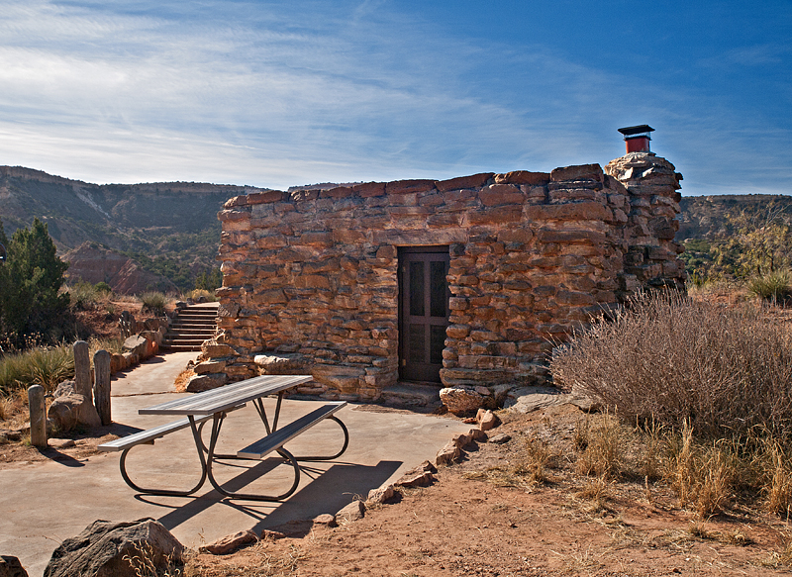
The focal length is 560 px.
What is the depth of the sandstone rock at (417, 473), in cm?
419.9
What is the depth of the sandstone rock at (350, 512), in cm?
362.3
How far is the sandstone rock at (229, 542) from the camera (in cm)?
319.1
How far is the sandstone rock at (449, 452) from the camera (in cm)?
465.6
